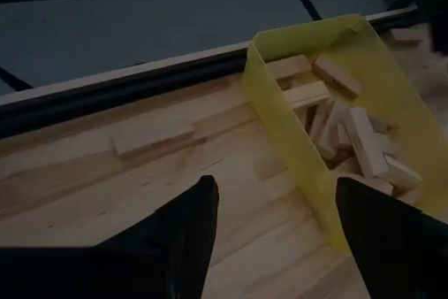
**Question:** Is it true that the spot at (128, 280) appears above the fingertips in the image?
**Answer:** Nope.

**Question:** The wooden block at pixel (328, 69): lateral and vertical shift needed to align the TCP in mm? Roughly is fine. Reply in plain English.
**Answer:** The alignment correction needed for the wooden block at pixel (328, 69) in the gripper frame is 89 millimeters right and 16 millimeters up.

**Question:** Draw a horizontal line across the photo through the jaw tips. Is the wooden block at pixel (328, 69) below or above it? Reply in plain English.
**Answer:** The wooden block at pixel (328, 69) appears above the jaw tips in the photo.

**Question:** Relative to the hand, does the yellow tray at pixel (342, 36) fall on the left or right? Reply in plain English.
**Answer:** Relative to the end effector, the yellow tray at pixel (342, 36) falls on the right.

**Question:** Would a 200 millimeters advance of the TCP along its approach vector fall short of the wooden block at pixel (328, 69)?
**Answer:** Yep.

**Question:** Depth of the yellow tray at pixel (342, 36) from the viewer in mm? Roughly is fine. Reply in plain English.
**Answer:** The picture puts the yellow tray at pixel (342, 36) at a depth of 397 millimeters.

